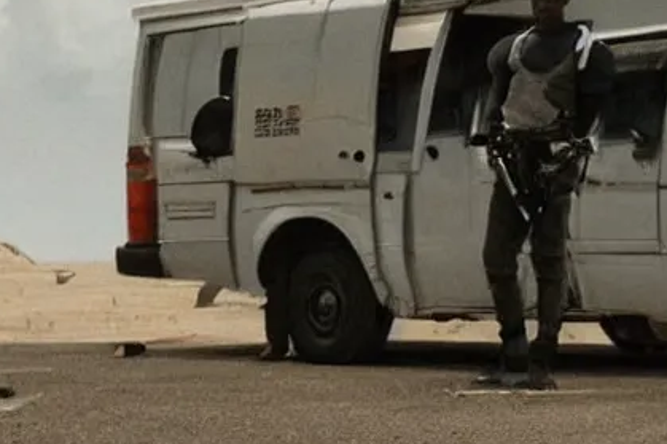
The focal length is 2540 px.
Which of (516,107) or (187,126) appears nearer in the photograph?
(516,107)

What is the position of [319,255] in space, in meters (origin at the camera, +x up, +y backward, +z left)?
(-0.20, -15.53, 0.09)

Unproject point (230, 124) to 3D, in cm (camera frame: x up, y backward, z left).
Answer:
(62, -1608, 66)

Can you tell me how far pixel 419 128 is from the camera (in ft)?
47.9

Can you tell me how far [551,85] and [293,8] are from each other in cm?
397

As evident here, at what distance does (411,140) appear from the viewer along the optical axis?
1483cm

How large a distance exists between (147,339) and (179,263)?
10.1ft

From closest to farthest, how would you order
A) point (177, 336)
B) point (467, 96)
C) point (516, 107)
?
point (516, 107), point (467, 96), point (177, 336)

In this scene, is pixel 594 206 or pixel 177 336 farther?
pixel 177 336

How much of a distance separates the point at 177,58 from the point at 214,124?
680 mm

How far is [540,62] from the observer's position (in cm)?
1204

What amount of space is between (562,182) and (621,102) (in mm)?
1604

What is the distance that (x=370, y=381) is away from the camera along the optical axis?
1322 cm

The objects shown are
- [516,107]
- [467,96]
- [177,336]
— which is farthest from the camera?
[177,336]

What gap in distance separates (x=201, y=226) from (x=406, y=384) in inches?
138

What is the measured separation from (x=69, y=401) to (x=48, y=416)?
32.0 inches

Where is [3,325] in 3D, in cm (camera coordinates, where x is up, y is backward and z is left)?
(-90, -2216, 286)

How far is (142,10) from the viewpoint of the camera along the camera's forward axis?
55.6 feet

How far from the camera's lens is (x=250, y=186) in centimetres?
1581

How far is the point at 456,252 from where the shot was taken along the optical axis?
47.1 ft

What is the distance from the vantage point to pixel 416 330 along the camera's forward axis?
20050 millimetres

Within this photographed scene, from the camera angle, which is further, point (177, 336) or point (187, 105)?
point (177, 336)

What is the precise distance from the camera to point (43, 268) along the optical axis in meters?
36.1
